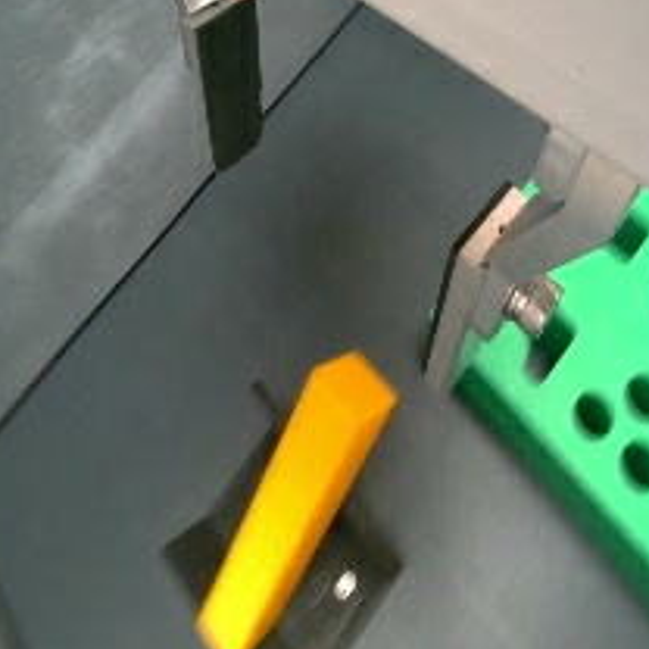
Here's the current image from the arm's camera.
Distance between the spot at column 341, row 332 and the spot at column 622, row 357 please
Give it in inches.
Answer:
7.4 inches
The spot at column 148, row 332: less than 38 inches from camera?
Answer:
Yes
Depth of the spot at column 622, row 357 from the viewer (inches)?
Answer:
12.0 inches
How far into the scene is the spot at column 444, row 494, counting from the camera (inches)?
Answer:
13.4 inches
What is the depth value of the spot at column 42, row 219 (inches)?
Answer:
15.2 inches
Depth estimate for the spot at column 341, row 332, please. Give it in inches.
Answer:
15.1 inches
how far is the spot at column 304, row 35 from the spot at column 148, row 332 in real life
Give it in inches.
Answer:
9.8 inches
